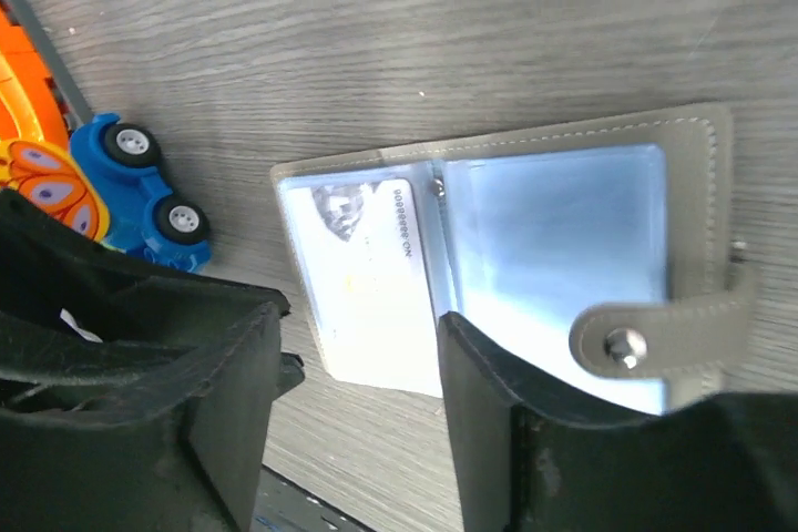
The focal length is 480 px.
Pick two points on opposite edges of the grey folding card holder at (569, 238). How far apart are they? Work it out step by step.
True span ≈ 15.0 cm
Opposite edges: (310, 309), (730, 250)
Span in the image = √((730 − 310)² + (309 − 250)²) = 424 px
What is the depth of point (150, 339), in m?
0.204
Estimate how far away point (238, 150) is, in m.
0.221
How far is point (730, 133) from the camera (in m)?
0.115
